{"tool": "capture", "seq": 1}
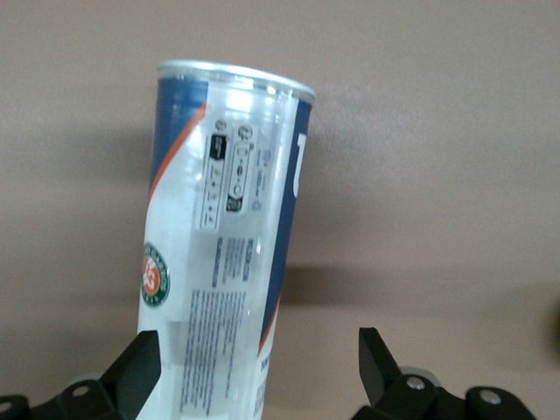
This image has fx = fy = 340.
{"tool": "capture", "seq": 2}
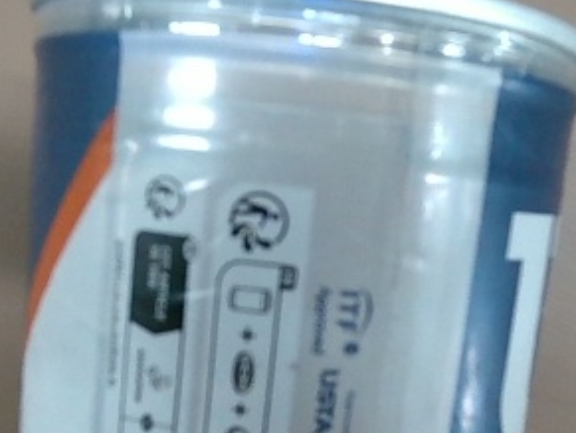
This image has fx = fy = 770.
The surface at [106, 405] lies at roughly 9 cm from the camera.
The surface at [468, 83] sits 9 cm from the camera.
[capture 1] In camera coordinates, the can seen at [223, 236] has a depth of 14 cm.
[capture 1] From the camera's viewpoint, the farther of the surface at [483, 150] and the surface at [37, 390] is the surface at [37, 390].
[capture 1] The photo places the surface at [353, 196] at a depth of 21 cm.
